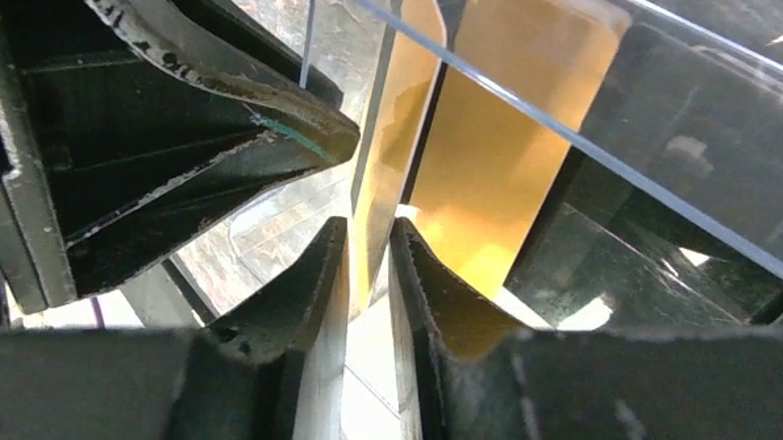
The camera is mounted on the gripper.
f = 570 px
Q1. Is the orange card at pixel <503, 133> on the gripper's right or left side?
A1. Pretty sure it's right.

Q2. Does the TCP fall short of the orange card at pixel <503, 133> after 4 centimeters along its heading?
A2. No.

